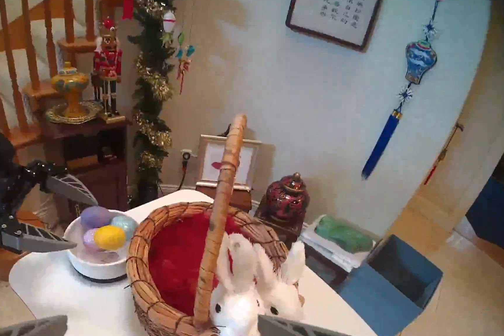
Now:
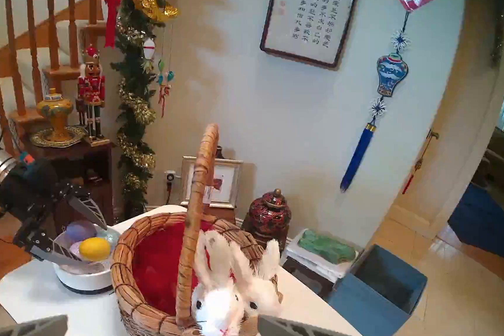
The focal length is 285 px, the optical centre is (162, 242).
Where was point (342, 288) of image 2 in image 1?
[356, 279]
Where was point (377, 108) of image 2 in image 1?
[404, 95]
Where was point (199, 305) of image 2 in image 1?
[218, 309]
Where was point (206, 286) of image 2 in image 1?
[227, 289]
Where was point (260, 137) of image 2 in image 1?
[281, 117]
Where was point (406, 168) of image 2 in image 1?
[429, 159]
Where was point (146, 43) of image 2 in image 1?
[166, 16]
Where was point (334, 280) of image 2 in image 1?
[349, 270]
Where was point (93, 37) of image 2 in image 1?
[110, 8]
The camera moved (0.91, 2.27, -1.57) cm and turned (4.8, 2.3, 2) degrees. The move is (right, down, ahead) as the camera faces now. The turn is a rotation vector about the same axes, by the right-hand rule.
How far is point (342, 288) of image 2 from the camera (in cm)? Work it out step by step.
Match in image 1: (356, 279)
Lens distortion: too large to triangulate
Depth: about 126.7 cm
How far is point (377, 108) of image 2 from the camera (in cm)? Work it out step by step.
Match in image 1: (404, 95)
Lens distortion: too large to triangulate
Depth: about 109.3 cm
